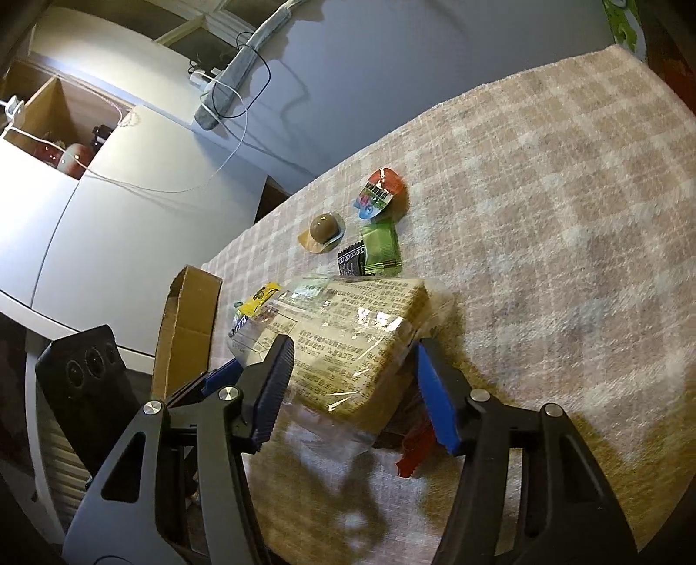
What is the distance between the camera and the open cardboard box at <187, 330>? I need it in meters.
0.33 meters
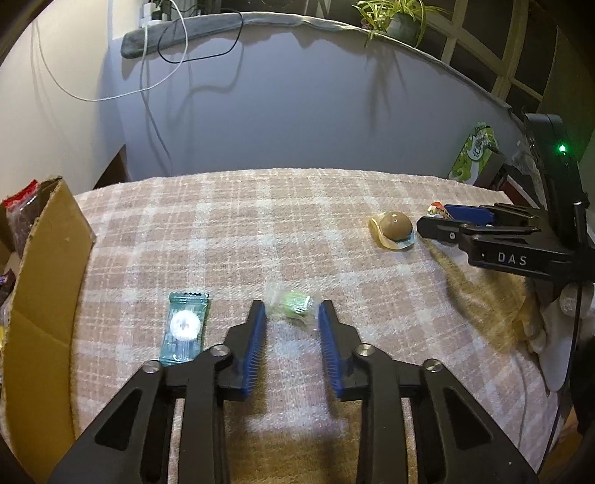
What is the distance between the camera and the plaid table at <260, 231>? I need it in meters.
0.16 meters
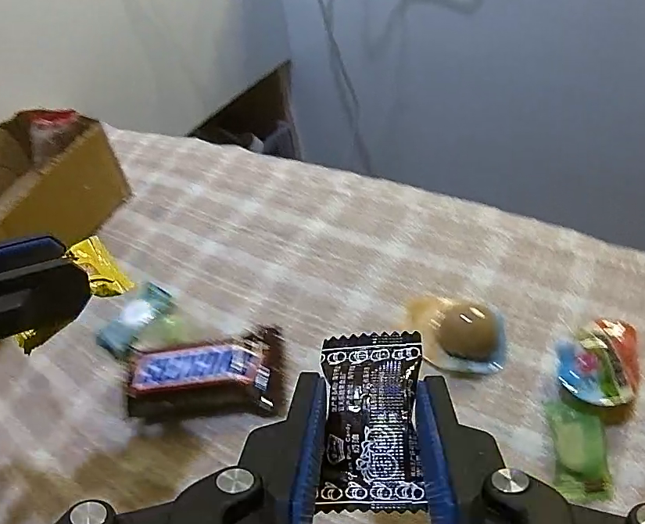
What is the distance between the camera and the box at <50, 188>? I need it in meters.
0.26 meters
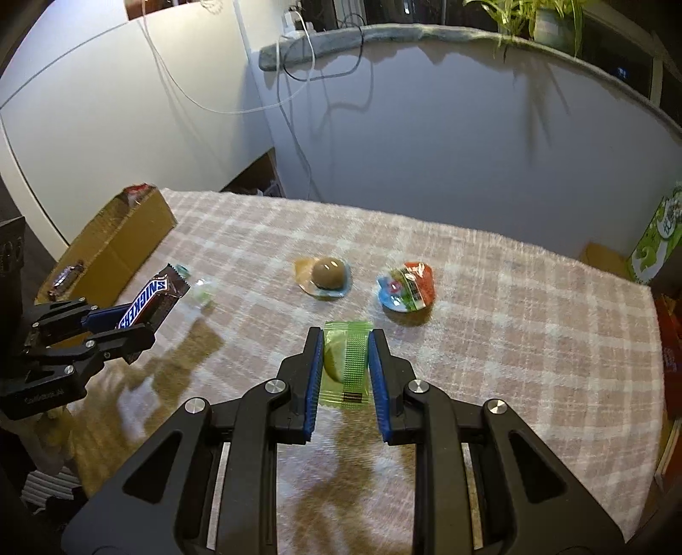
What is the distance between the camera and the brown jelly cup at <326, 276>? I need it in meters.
0.20 meters
